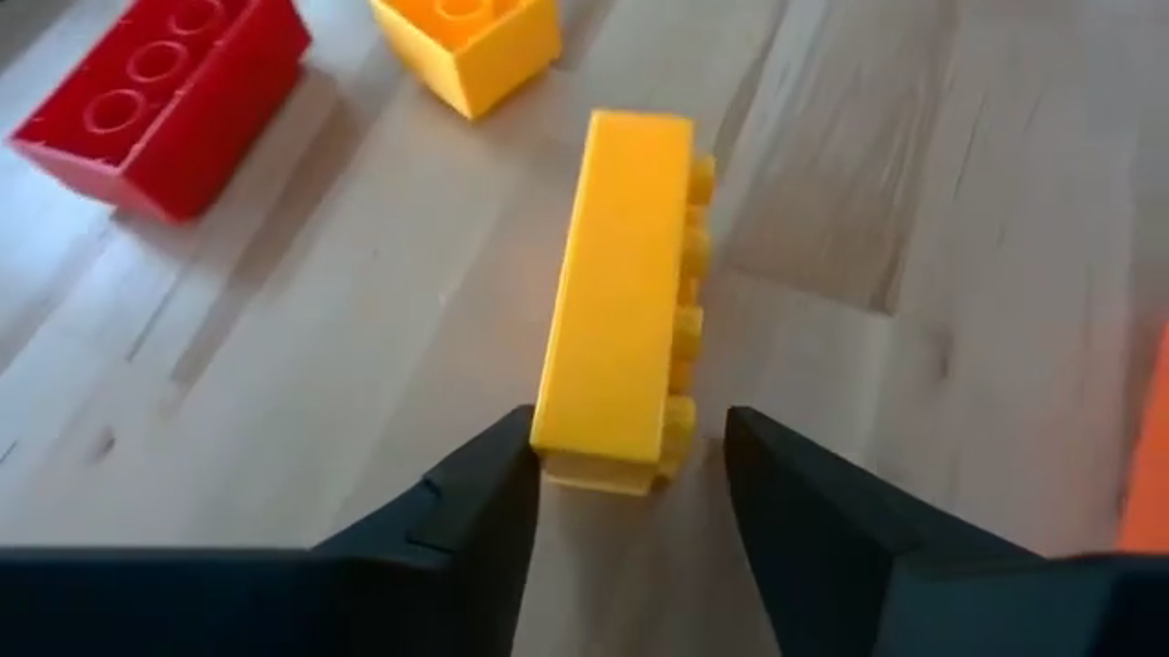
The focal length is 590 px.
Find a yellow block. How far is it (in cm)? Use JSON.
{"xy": [614, 420], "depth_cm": 8.6}
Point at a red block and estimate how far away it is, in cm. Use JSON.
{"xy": [143, 128], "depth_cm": 13.4}
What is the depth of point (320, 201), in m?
0.146
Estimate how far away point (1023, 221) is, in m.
0.131
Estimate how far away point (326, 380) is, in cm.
12.6
